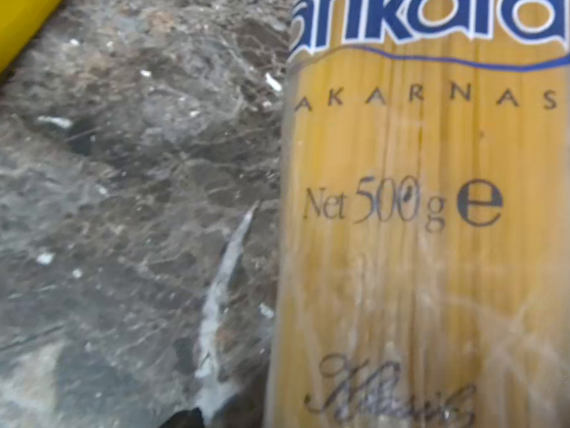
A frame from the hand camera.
The real-world distance between pixel (22, 128) and pixel (127, 242) is approximately 0.040 metres.
The depth of pixel (454, 294) is 0.078 metres.
Relative to the camera, pixel (540, 227) sits at a depth of 0.076 metres.
Measured point to point, pixel (455, 190) and pixel (536, 61) are 0.033 metres apart.
The camera is separated from pixel (22, 128) by 0.132 metres.
As the crow flies, pixel (454, 294) to pixel (560, 357) is 0.024 metres.
The camera's distance to pixel (455, 190) comes out to 0.081 metres.
Pixel (127, 242) is at a depth of 0.126 metres.
